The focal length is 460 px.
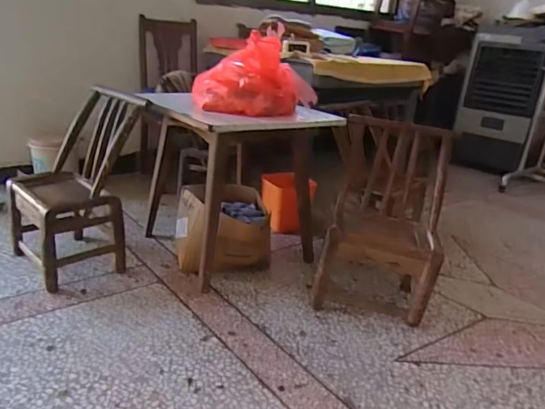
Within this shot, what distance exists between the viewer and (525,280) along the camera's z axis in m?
2.073

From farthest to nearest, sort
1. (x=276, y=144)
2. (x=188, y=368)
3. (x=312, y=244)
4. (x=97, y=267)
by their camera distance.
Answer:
(x=276, y=144) → (x=312, y=244) → (x=97, y=267) → (x=188, y=368)

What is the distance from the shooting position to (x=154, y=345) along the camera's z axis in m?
1.372

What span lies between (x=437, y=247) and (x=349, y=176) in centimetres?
56.9

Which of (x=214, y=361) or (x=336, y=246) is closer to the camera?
(x=214, y=361)

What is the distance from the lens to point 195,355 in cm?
134.3

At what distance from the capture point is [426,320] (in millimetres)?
1655

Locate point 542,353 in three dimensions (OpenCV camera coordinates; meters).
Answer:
(0.896, 0.496, 1.550)

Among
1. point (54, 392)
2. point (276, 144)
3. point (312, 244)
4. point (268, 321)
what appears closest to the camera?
point (54, 392)

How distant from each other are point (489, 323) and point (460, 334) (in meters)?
0.171

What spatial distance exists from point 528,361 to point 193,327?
3.567ft

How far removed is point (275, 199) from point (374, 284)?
655 millimetres

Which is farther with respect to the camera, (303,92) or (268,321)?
(303,92)

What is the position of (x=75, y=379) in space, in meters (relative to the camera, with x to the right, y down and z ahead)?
(-0.534, 0.475, 1.212)

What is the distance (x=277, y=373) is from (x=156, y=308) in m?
0.508

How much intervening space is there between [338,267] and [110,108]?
3.725ft

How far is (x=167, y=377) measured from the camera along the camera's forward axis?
124.6cm

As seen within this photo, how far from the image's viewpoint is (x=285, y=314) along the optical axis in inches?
62.69

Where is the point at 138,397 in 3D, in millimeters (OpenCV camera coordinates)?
(-347, 501, 1166)

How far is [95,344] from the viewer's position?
135.4 centimetres

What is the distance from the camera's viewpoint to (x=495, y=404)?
1.297 meters

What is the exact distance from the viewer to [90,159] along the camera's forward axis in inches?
72.54

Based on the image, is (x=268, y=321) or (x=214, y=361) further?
(x=268, y=321)
